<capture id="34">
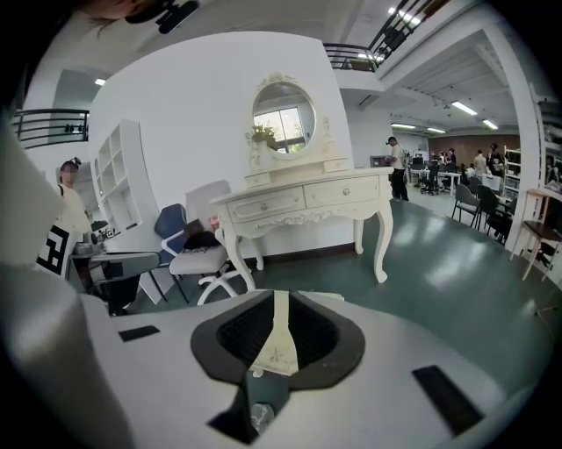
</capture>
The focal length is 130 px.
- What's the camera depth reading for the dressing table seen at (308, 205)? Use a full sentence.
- The estimated depth of the dressing table seen at (308, 205) from the camera is 64.8 centimeters.
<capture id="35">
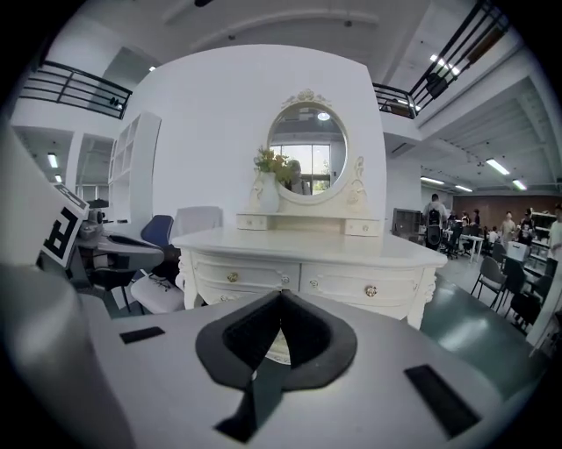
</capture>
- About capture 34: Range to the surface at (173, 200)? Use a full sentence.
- From where the picture was taken, the surface at (173, 200) is about 109.5 centimeters away.
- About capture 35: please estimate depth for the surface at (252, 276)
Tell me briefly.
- The depth of the surface at (252, 276) is 38.2 centimeters.
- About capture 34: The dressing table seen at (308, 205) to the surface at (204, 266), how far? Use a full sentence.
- Measured point to point, the dressing table seen at (308, 205) and the surface at (204, 266) are 69.3 centimeters apart.
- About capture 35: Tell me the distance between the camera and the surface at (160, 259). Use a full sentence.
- From where the picture was taken, the surface at (160, 259) is about 16.4 centimeters away.
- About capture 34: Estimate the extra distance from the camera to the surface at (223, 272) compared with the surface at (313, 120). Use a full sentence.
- With the surface at (313, 120) set to zero depth, the surface at (223, 272) sits at 31.6 centimeters.
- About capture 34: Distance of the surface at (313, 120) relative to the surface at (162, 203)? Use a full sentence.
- The distance separating the surface at (162, 203) and the surface at (313, 120) is roughly 161.0 centimeters.
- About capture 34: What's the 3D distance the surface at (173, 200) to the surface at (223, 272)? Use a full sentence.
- The straight-line distance between the surface at (173, 200) and the surface at (223, 272) is 87.4 centimeters.
